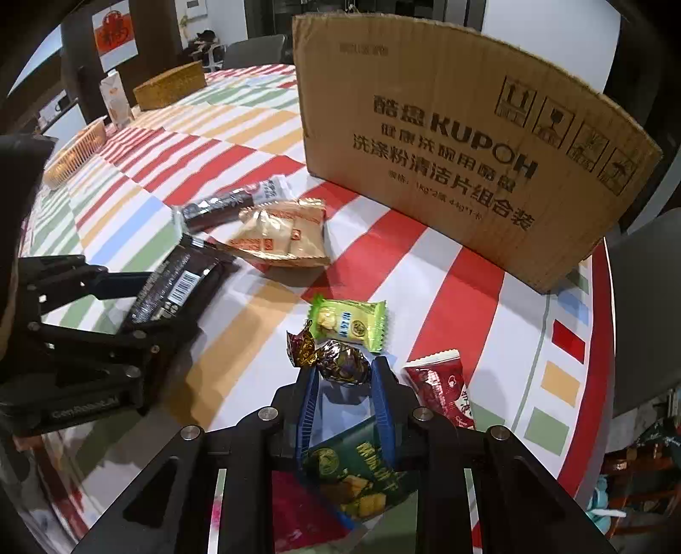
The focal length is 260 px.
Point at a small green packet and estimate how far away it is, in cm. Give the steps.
Position in the image: (341, 320)
Edges: (310, 319), (384, 327)
Span in pixels = √((384 - 310)² + (327 - 319)²) = 74 px
True span ≈ 4.0 cm
Depth = focal length · true span / span in pixels = 260 · 4.0 / 74 = 14.1 cm
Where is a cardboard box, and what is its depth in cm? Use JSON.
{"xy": [450, 125], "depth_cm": 11.5}
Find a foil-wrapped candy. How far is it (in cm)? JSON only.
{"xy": [339, 362], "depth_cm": 11.3}
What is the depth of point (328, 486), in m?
0.100
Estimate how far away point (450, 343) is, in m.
0.147
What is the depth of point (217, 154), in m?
0.257
